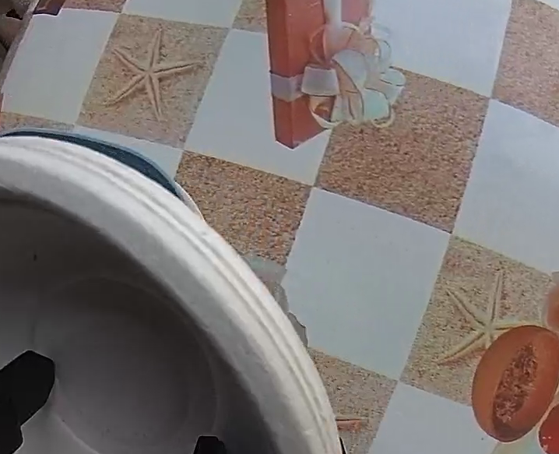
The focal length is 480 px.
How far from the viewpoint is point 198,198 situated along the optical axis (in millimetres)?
216

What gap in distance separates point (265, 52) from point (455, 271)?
0.130 m

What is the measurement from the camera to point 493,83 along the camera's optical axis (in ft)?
0.649

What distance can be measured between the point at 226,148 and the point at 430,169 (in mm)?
89

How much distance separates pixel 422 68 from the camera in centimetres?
20.4

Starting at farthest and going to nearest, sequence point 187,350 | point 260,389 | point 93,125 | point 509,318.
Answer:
1. point 93,125
2. point 509,318
3. point 187,350
4. point 260,389

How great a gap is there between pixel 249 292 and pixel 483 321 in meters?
0.154

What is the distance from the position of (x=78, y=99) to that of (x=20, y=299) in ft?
0.473

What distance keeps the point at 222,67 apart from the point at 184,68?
0.019 m

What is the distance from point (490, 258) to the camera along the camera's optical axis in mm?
190

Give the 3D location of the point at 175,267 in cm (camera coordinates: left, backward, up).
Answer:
(1.4, -6.3, -0.5)

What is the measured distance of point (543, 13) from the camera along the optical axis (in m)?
0.197

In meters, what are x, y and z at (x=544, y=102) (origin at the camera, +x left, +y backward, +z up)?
(-0.120, -0.193, 0.063)

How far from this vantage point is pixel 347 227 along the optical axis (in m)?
0.203

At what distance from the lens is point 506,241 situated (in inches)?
7.48

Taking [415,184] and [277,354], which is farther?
[415,184]

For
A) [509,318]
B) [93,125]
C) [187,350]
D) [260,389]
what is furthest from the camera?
[93,125]

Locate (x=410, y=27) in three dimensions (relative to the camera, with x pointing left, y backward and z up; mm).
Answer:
(-60, -207, 96)

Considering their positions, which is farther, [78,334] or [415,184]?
[415,184]

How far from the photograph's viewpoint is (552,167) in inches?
7.46

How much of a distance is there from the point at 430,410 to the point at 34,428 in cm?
15.6

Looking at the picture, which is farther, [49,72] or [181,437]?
[49,72]

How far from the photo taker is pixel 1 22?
579mm
